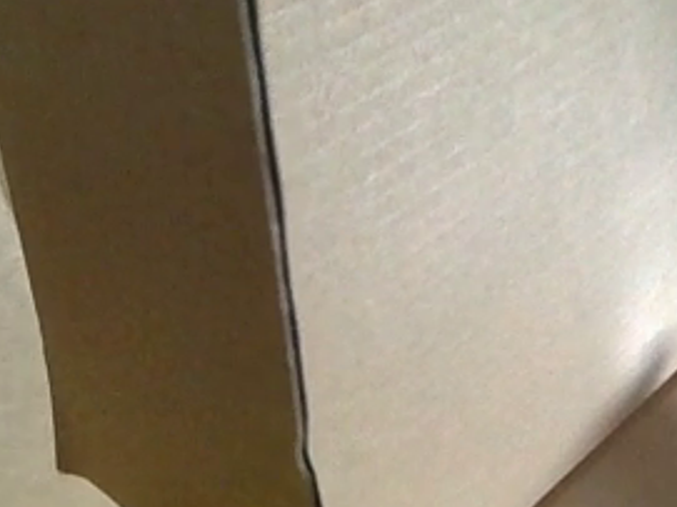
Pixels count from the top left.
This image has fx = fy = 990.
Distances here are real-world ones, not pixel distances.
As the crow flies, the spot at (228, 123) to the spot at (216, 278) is 1.4 centimetres.
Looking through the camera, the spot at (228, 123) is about 6.8 centimetres away.
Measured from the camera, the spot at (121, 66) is 7.6 centimetres away.
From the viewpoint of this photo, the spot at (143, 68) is 7.3 centimetres away.
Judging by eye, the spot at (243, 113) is 6.7 centimetres from the camera.
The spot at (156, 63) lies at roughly 7.2 centimetres from the camera.
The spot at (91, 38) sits 7.8 centimetres from the camera.
